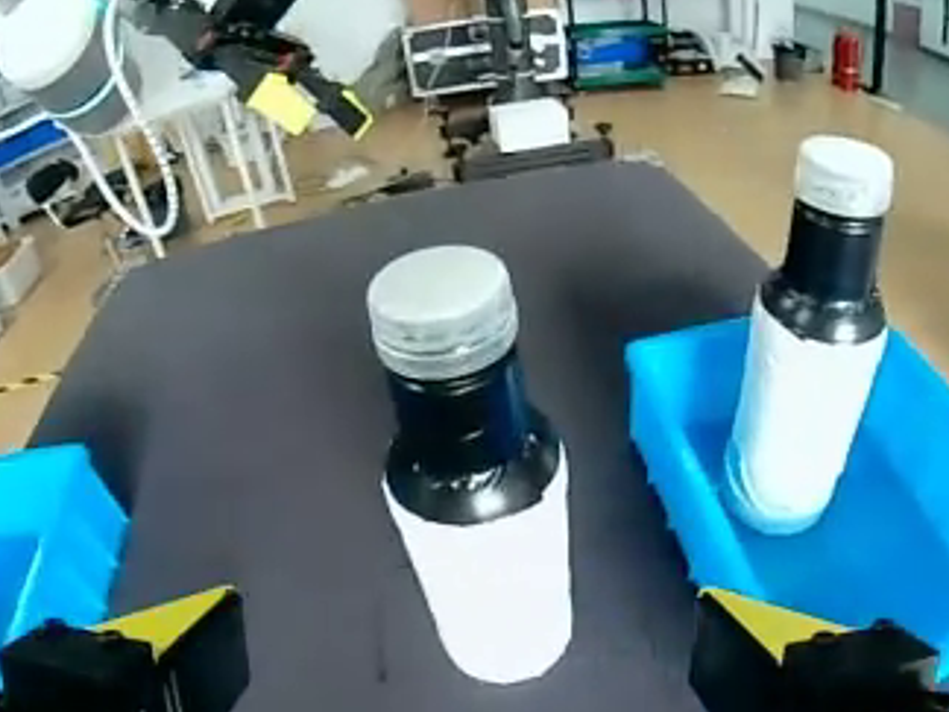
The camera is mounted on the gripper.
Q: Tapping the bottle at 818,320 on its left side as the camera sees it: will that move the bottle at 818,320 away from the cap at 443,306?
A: yes
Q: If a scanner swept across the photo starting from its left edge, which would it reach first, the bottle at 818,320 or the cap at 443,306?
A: the cap
